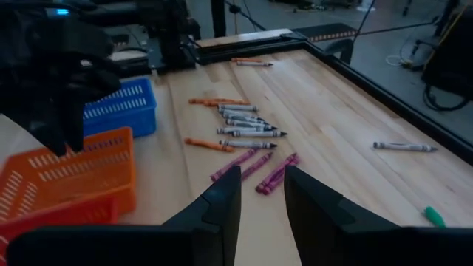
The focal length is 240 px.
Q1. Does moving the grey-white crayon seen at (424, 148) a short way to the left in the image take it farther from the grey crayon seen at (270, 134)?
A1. No.

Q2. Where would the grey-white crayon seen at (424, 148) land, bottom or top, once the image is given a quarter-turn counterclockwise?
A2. Top.

